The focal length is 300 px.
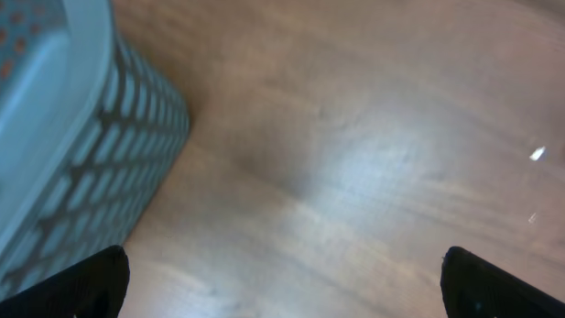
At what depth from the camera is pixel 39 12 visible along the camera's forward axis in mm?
340

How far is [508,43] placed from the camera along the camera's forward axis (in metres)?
0.390

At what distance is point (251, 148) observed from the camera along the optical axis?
0.402 meters

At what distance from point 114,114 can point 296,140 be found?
0.252 meters

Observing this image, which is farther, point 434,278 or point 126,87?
point 434,278

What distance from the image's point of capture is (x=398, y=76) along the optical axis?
1.296 ft

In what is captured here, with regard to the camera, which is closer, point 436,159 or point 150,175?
point 150,175

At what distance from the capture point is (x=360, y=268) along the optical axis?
1.307ft

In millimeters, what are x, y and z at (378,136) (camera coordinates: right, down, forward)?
(128, -30, 396)

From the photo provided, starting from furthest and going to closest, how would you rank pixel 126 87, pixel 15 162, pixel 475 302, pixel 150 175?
pixel 15 162 → pixel 150 175 → pixel 126 87 → pixel 475 302

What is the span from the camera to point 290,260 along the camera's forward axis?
0.401 m

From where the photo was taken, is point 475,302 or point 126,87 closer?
point 475,302

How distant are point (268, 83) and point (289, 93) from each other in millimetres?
31

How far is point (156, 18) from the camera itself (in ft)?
1.327

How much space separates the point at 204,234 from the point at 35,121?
10.66 inches

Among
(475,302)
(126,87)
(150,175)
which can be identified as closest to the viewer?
(475,302)

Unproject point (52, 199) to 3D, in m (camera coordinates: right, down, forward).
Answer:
(-0.130, 0.023, 0.166)

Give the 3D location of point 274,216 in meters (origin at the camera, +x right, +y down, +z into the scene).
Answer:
(-0.011, 0.078, 0.401)

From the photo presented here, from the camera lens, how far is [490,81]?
391 millimetres

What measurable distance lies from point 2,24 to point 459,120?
56.0 cm

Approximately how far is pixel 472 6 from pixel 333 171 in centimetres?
28.6

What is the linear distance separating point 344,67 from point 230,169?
0.205 meters

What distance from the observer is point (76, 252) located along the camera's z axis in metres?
0.241
